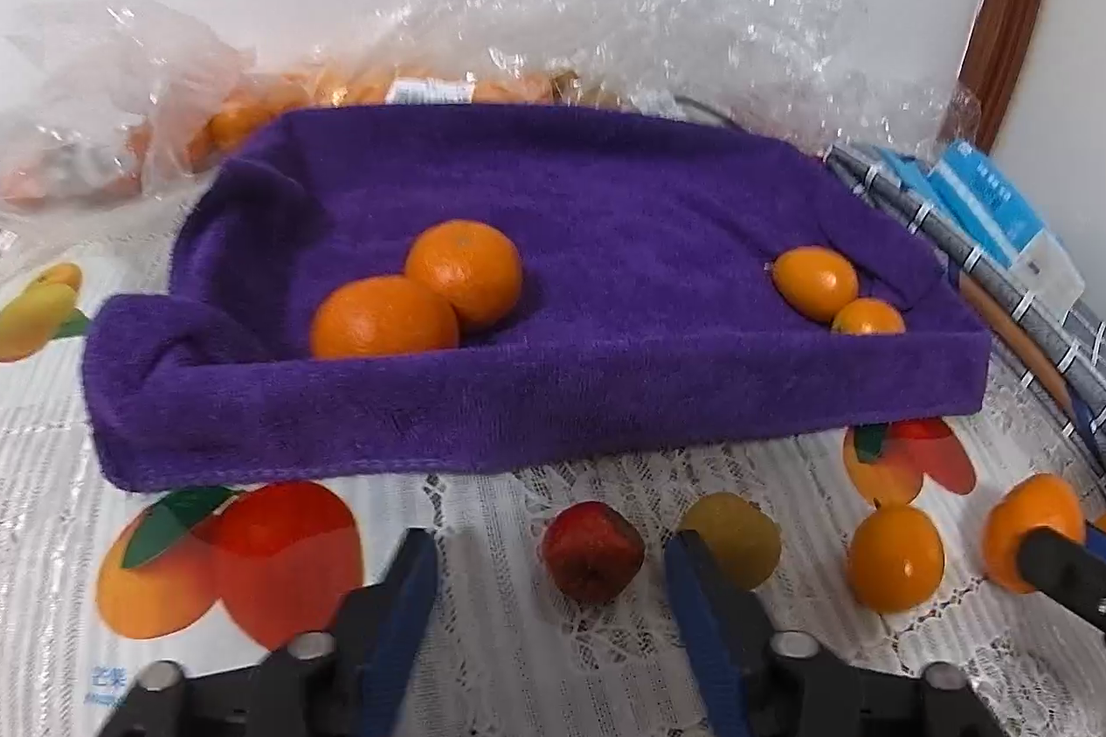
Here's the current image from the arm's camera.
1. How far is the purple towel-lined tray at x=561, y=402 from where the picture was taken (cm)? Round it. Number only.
14
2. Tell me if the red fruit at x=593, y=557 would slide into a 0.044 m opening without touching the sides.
Yes
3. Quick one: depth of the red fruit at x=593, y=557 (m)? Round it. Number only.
0.12
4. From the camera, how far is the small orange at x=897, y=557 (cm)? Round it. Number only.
12
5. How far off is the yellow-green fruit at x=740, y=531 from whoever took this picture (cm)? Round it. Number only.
13
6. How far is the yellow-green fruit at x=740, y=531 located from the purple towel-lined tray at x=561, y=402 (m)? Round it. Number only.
0.06
